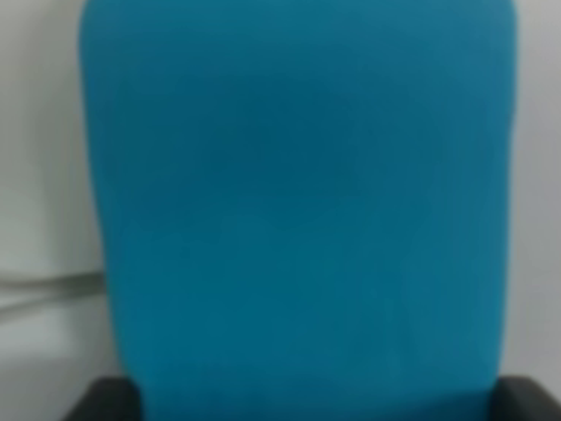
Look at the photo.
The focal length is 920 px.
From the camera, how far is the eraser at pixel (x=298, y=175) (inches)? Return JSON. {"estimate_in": 4.5}
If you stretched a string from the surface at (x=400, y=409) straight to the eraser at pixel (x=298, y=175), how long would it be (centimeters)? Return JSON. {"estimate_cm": 3.2}
